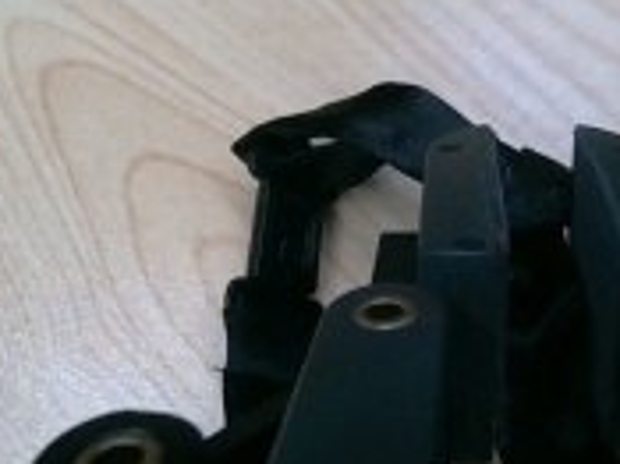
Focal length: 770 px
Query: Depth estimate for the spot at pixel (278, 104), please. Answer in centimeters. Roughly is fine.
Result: The range from the camera to the spot at pixel (278, 104) is 14 centimeters.
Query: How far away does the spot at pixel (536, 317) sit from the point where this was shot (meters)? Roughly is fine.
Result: Relative to the camera, the spot at pixel (536, 317) sits at a depth of 0.09 meters.
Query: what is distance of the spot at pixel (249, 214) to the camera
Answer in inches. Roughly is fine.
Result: In camera coordinates, the spot at pixel (249, 214) has a depth of 5 inches.
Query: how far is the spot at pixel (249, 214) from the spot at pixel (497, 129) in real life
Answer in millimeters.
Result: The distance of the spot at pixel (497, 129) from the spot at pixel (249, 214) is about 44 millimeters.
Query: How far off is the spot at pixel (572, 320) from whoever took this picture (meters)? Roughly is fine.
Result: Looking through the camera, the spot at pixel (572, 320) is about 0.09 meters away.
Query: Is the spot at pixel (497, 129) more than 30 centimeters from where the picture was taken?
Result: No
